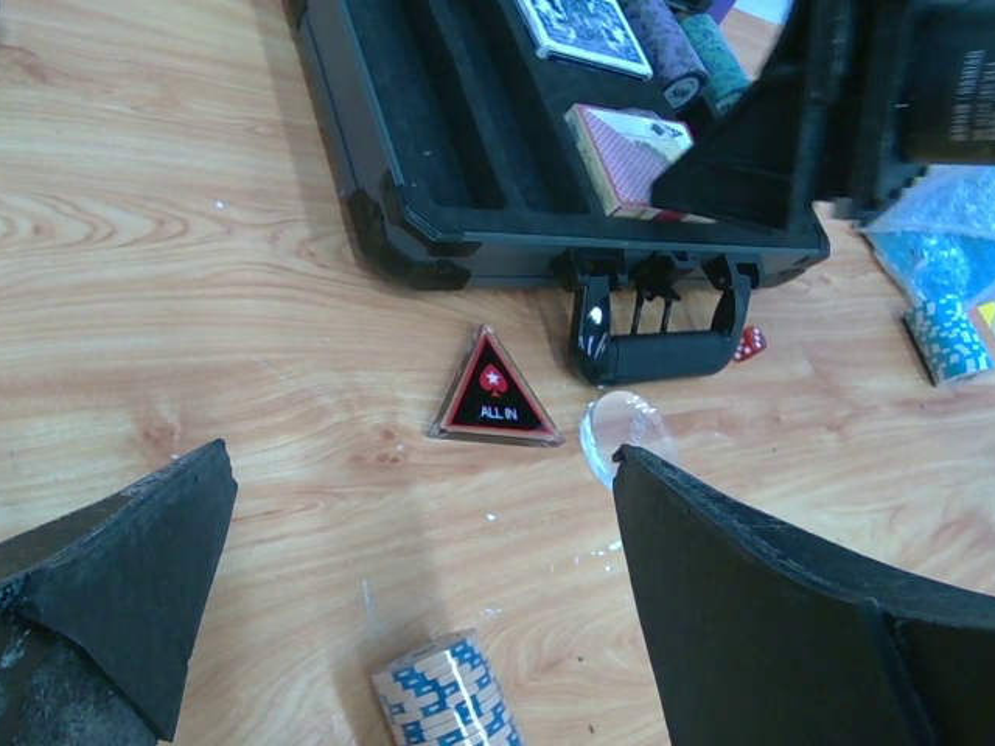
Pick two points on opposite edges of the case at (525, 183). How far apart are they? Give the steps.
Real size ≈ 29.2 cm
Edge pixels: (299, 49), (745, 314)
Size in pixels = √((745 − 299)² + (314 − 49)²) = 519 px
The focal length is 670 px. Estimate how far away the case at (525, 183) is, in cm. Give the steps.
Depth = focal length × real size ÷ size in pixels = 670 × 29.2 ÷ 519 = 37.7 cm
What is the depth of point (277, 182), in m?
0.319
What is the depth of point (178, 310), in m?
0.269
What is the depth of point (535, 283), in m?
0.351
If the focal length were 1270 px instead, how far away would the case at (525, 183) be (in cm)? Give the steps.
Depth = focal length × real size ÷ size in pixels = 1270 × 29.2 ÷ 519 = 71.5 cm
